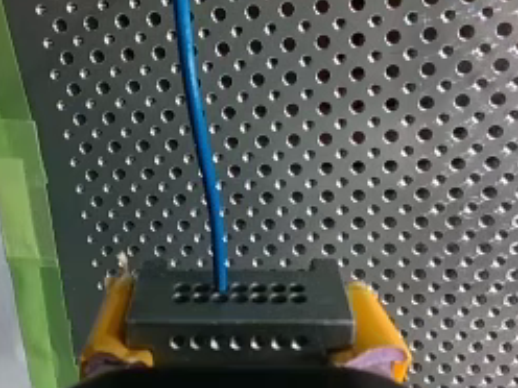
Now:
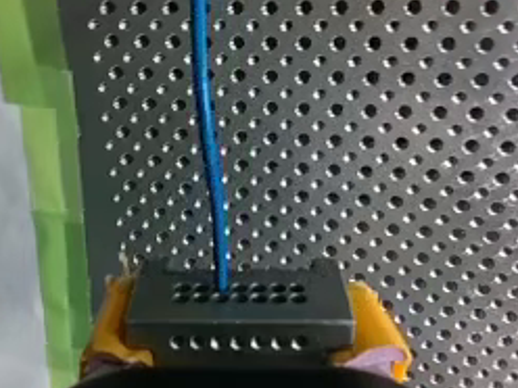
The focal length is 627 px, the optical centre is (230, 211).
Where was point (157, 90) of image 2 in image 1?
[121, 133]
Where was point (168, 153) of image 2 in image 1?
[136, 192]
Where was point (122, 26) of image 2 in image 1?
[82, 74]
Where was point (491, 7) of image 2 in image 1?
[432, 33]
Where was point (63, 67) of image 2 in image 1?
[27, 118]
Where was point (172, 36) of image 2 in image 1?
[131, 81]
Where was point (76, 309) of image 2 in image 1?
[59, 352]
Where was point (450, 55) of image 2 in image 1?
[397, 80]
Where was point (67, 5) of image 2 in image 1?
[27, 58]
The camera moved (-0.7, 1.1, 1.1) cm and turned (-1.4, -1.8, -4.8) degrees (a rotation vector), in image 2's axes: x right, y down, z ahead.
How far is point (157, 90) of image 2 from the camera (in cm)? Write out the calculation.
Same point in image 1: (121, 133)
Lens distortion: small
Corrected for the turn = (121, 133) rotated by (1.4, 1.8, 4.8) degrees = (148, 110)
Parallax in y = 110 − 90 = 20 px
Pixels from centre = 110 − 211 = -101 px
Depth = (focal length × move down − pixels from centre × move ahead) ÷ parallax = (627 × 1.1 − (-101) × 1.1) ÷ 20 = (689.7 − (-111.1)) ÷ 20 = 800.8 ÷ 20 = 40.0 cm
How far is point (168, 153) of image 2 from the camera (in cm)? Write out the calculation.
Same point in image 1: (136, 192)
Lens distortion: small
Corrected for the turn = (136, 192) rotated by (1.4, 1.8, 4.8) degrees = (158, 170)
Parallax in y = 170 − 153 = 17 px
Pixels from centre = 170 − 211 = -41 px
Depth = (focal length × move down − pixels from centre × move ahead) ÷ parallax = (627 × 1.1 − (-41) × 1.1) ÷ 17 = (689.7 − (-45.1)) ÷ 17 = 734.8 ÷ 17 = 43.2 cm
